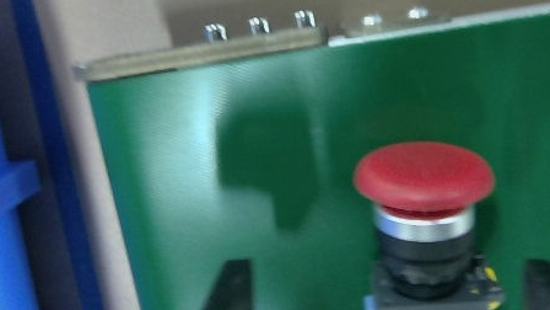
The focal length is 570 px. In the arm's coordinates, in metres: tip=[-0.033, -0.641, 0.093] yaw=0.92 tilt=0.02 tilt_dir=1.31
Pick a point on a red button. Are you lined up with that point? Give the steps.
Red button: pixel (411, 178)
Spot straight below the gripper: (388, 250)
Error right in the image ≈ 0.007 m
Error up in the image ≈ 0.024 m
Image right, in the arm's axes = (cos(yaw), sin(yaw)) = (cos(0.92), sin(0.92)) = (0.606, 0.796)
Image up, in the arm's axes = (-sin(yaw), cos(yaw)) = (-0.796, 0.606)
Move = error right × image right + error up × image up = 0.007 × (0.606, 0.796) + 0.024 × (-0.796, 0.606) = (-0.015, 0.020) m
Goal = tip + move = (-0.033, -0.641) + (-0.015, 0.020) = (-0.048, -0.621) m
Length of the move = √((-0.015)² + 0.020²) = 0.025 m
Lined up (within 0.02 m)? 0.025 ≥ 0.02, so no
